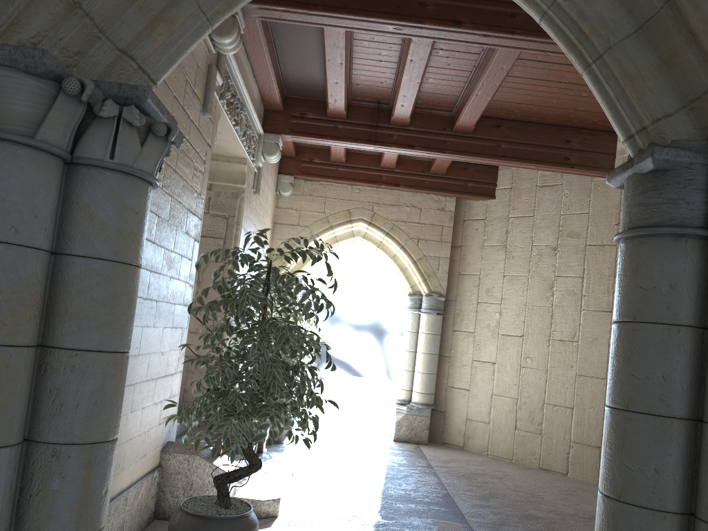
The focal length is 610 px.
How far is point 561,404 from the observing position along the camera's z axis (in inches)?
249

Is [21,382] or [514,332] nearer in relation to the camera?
[21,382]

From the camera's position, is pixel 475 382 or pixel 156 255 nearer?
pixel 156 255

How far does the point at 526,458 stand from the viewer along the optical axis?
651 cm

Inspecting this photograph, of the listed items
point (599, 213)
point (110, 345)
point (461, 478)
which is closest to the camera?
point (110, 345)

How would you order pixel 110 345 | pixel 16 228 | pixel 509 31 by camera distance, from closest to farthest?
1. pixel 16 228
2. pixel 110 345
3. pixel 509 31

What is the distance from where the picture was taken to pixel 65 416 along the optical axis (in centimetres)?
150

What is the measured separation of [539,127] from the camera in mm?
5724

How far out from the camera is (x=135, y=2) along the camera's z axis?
1579mm

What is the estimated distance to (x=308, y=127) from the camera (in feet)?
18.7

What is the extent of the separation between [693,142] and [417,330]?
229 inches

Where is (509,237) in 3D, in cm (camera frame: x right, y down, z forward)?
(177, -65, 700)

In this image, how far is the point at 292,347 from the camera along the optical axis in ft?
9.04

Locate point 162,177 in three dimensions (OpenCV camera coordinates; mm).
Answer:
(-934, -570, 2992)

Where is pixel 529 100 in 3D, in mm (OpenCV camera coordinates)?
(1508, -1658, 5249)

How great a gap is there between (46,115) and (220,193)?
3.81 metres

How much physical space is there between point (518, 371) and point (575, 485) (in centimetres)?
137

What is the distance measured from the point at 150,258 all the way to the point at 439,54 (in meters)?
2.84

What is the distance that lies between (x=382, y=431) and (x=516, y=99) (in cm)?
433

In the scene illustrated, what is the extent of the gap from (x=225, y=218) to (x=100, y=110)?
372 centimetres

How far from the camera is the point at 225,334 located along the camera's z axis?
514 centimetres

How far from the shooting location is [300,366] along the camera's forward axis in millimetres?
2889

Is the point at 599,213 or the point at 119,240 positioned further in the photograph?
the point at 599,213
